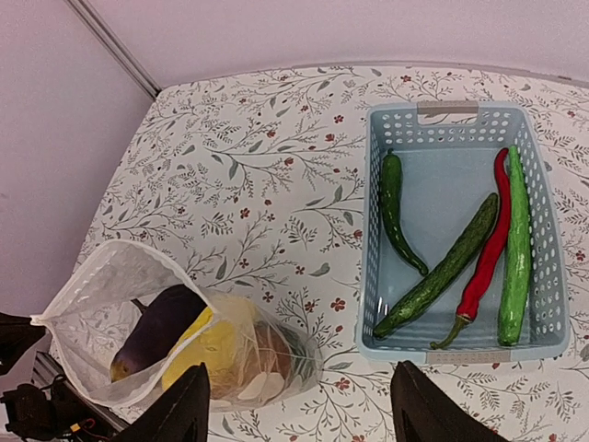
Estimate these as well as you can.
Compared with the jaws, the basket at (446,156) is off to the right.
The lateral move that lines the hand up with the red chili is 20.3 centimeters right.
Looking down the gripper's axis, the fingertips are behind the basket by 33.2 centimeters.
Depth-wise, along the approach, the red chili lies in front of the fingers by 18.0 centimeters.
